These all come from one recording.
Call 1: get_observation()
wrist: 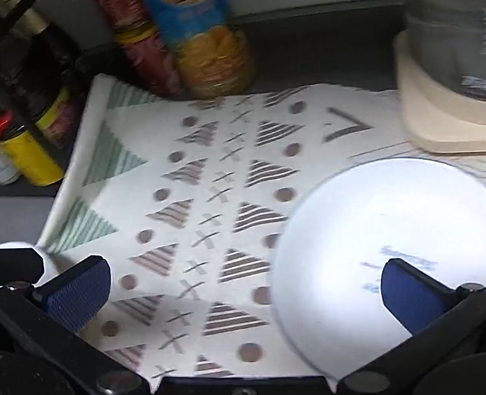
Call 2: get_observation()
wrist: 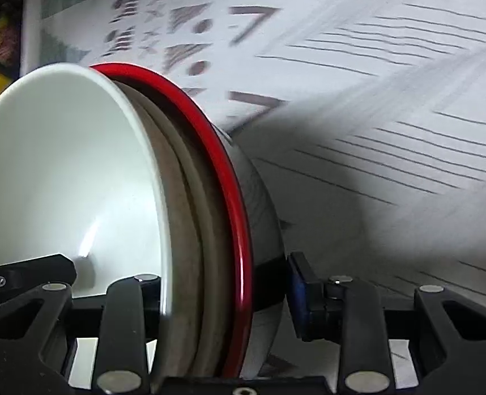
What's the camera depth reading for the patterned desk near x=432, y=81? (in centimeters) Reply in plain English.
It's about 22.0 cm away.
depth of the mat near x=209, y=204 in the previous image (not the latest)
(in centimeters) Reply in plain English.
It's 37.2 cm away.
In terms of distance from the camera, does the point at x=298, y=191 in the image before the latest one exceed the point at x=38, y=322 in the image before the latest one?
Yes
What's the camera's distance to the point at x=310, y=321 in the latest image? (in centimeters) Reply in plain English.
Estimated at 10.1 cm.
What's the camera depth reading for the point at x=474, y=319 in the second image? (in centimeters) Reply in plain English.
The depth is 7.6 cm.
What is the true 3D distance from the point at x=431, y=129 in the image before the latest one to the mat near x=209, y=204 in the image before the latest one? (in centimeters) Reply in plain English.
It's about 20.1 cm.
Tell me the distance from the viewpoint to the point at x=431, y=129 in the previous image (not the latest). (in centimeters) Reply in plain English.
31.6 cm.
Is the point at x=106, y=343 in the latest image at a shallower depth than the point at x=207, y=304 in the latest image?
Yes
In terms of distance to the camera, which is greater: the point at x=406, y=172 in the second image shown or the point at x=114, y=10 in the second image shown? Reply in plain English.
The point at x=114, y=10 in the second image shown sits farther back.
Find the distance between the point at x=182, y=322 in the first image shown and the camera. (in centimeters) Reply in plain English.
31.4 cm from the camera.
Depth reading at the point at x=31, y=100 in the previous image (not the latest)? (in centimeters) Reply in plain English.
I'd say 36.4 cm.
